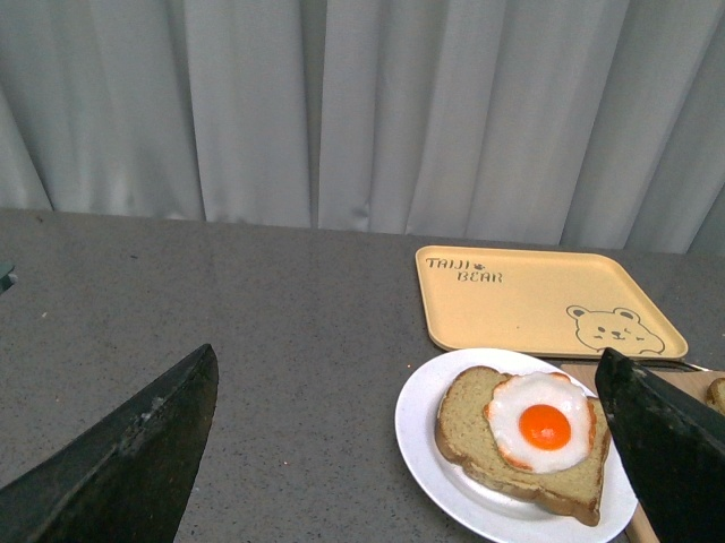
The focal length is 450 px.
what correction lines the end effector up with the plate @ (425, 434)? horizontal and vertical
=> 5 centimeters right / 25 centimeters down.
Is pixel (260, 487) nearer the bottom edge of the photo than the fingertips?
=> Yes.
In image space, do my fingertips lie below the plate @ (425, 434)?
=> No.
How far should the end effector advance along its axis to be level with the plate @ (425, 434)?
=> Roughly 19 centimeters.
